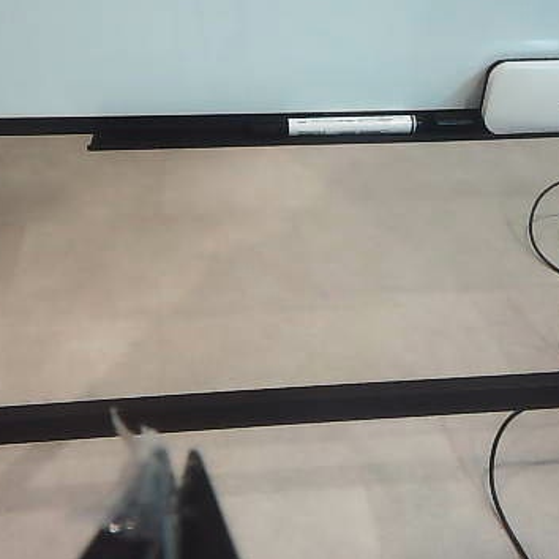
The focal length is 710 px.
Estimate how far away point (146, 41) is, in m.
0.561
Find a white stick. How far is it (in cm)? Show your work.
Pixel: (351, 125)
Edges: (288, 126), (416, 125)
Size in pixels = sqrt((416 - 288)**2 + (126 - 125)**2) = 128 px
True size ~ 10.8 cm
Distance from the camera = focal length * true size / size in pixels = 710 * 10.8 / 128 = 59.9 cm
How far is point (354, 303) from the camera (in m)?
1.413
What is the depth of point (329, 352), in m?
1.307
